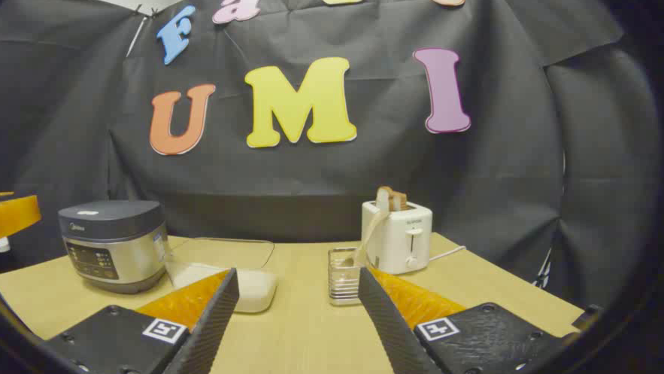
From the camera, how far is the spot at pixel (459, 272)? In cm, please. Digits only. 49.5
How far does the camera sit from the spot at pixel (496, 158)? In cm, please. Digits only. 68.2
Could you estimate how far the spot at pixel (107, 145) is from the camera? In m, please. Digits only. 0.775
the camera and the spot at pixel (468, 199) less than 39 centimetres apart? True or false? false
